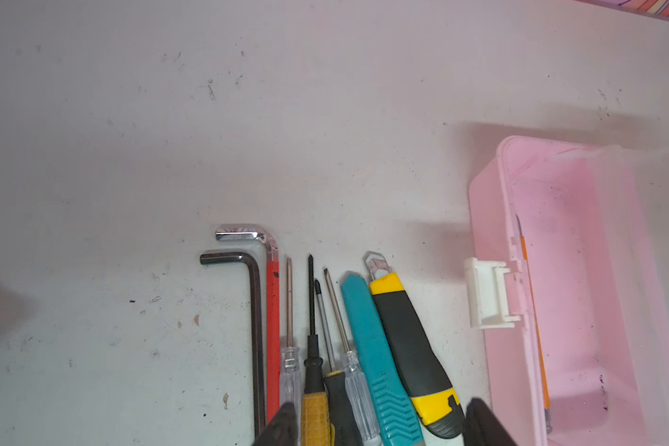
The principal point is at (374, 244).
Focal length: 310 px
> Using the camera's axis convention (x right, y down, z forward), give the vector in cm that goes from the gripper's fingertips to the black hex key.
(-10.0, 2.2, 16.4)
